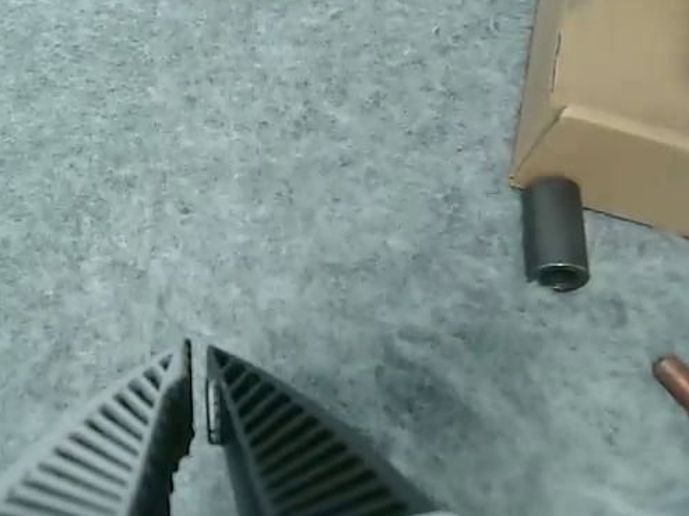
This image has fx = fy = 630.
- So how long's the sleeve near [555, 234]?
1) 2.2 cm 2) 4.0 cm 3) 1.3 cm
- 2) 4.0 cm
